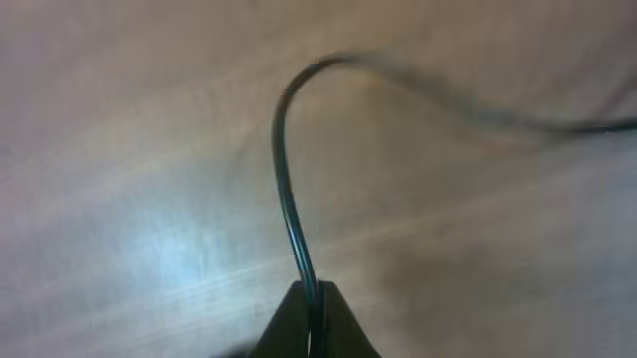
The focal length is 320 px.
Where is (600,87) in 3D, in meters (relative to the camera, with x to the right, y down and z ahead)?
(0.103, -0.033, 0.115)

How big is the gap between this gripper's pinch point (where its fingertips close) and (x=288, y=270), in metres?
0.041

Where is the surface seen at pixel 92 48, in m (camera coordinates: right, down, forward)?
(-0.126, -0.073, 0.180)

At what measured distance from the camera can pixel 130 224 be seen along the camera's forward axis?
6.17 inches

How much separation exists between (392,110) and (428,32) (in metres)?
0.036

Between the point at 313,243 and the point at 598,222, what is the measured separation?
0.101 m

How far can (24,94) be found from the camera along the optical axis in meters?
0.188

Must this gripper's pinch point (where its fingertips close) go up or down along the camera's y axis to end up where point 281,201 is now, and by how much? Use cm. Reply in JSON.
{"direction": "up", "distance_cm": 2.5}

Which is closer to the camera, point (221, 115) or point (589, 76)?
point (589, 76)

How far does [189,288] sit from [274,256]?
43mm

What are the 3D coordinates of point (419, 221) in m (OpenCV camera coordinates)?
(0.040, 0.016, 0.124)

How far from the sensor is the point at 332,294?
81mm

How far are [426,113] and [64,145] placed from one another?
0.617ft

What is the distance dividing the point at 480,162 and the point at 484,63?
0.040 m

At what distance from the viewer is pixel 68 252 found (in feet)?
0.538

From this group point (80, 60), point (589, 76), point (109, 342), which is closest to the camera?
point (589, 76)

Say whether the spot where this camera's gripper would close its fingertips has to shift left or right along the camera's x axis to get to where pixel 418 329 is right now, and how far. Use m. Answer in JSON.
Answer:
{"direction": "right", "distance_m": 0.038}

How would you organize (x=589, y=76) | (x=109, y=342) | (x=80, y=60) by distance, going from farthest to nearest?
(x=80, y=60), (x=109, y=342), (x=589, y=76)

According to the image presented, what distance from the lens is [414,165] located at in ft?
0.418

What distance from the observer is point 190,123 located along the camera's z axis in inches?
6.15

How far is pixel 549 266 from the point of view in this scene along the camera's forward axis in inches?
4.37

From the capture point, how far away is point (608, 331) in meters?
0.104

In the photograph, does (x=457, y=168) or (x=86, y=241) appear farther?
(x=86, y=241)

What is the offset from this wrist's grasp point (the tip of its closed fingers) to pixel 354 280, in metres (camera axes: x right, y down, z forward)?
(0.016, 0.005, 0.032)

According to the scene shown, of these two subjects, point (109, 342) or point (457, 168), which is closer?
point (457, 168)

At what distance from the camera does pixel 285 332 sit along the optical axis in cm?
6.3
